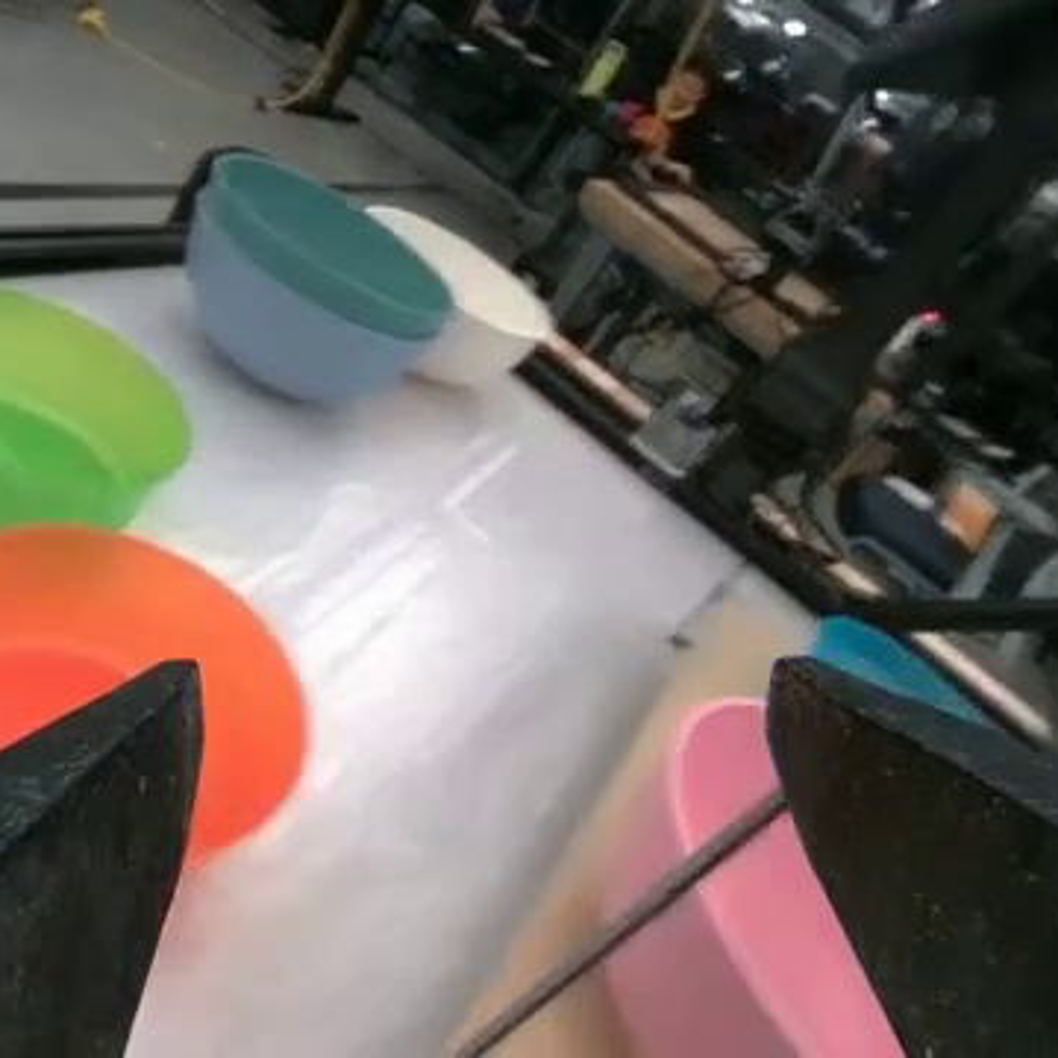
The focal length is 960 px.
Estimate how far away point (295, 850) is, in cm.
30.7
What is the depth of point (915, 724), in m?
0.085
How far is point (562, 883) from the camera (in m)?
0.292
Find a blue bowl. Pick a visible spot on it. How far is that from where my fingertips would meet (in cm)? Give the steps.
Where the fingertips would meet: pixel (491, 704), depth: about 11.0 cm
Blue bowl: pixel (292, 348), depth: about 47.6 cm
Ahead = object depth - fingertip depth = 47.6 - 11.0 = 36.6 cm
Right of the fingertips: about -6.6 cm
Down from the fingertips: about -11.4 cm
Distance = sqrt(ahead^2 + right^2 + down^2) = sqrt(36.6^2 + (-6.6)^2 + (-11.4)^2) = 38.9 cm
